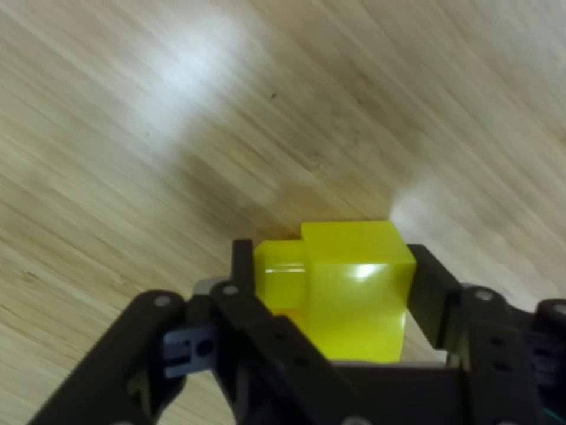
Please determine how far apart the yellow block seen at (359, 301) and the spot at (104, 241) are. 10.5 cm
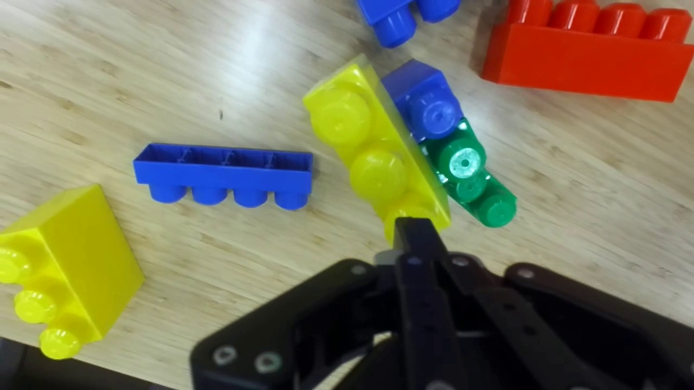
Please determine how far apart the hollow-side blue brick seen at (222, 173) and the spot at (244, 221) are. 6.3 cm
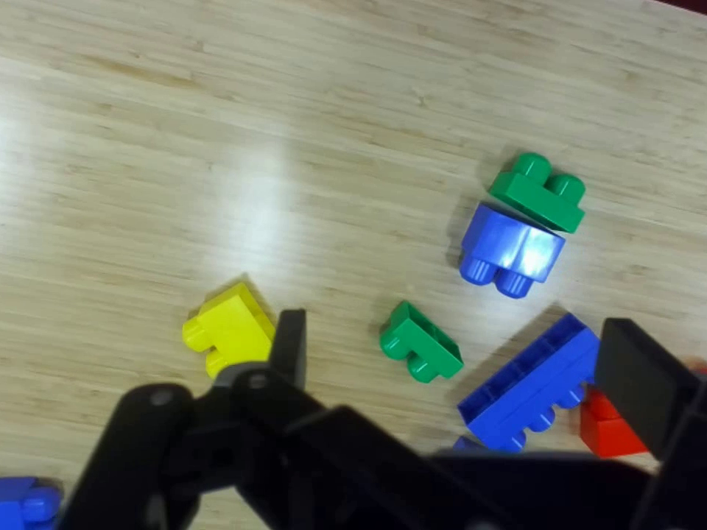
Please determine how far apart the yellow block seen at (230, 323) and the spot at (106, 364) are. 12.3 cm
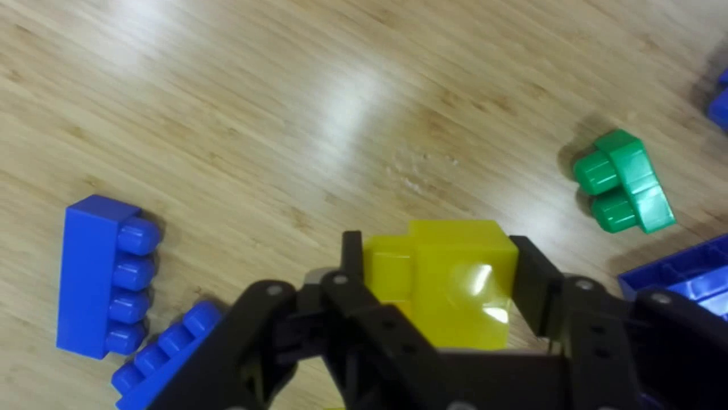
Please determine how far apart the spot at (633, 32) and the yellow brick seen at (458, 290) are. 22.1 cm
